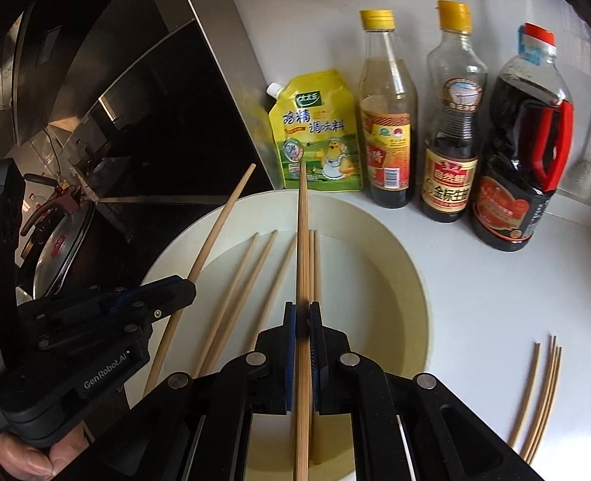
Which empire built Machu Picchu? The Inca Empire
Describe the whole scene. A large cream-coloured bowl with several wooden chopsticks in it sits on a white counter, with a few more chopsticks lying to the right. Behind it stand a yellow-green seasoning pouch and three bottles of dark or amber liquid. Black grippers reach in from the bottom and left, and a lidded pan is partly visible at the far left.
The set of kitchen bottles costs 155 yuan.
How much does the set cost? 155 yuan
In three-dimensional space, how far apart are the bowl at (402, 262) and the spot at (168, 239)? 15.3 in
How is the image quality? The image is fairly sharp and evenly lit, with darker areas on the left.
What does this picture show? A black gripper holds a wooden chopstick over a large pale bowl on a white kitchen counter, with sauce bottles behind it.
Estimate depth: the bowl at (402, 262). 7.3 in
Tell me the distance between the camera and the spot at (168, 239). 16.1 in
